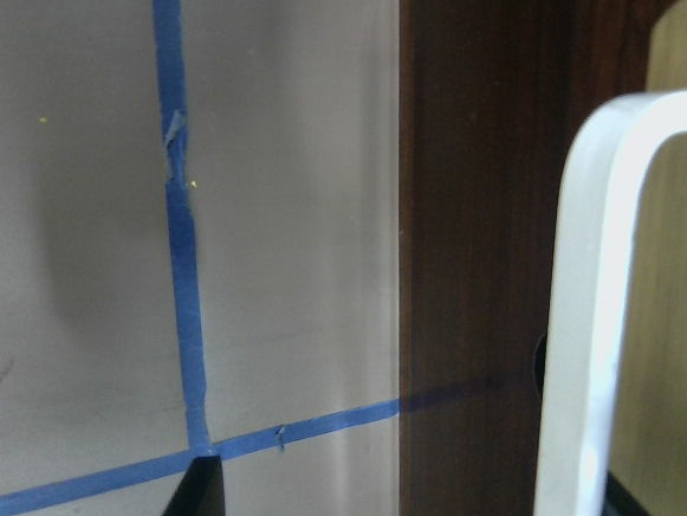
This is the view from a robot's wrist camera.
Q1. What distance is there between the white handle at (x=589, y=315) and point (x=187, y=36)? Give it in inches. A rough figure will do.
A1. 7 in

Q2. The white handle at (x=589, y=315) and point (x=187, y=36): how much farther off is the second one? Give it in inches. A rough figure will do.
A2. 4 in

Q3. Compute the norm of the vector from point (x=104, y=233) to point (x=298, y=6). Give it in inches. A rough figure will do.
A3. 5 in

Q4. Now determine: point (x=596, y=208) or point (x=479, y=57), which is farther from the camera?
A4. Point (x=479, y=57)

